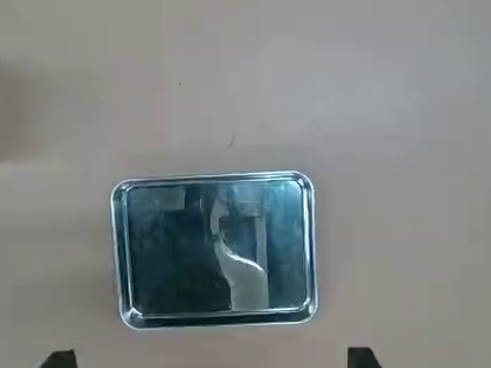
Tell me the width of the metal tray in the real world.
approx. 0.268 metres
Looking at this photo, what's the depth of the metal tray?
approx. 0.615 metres
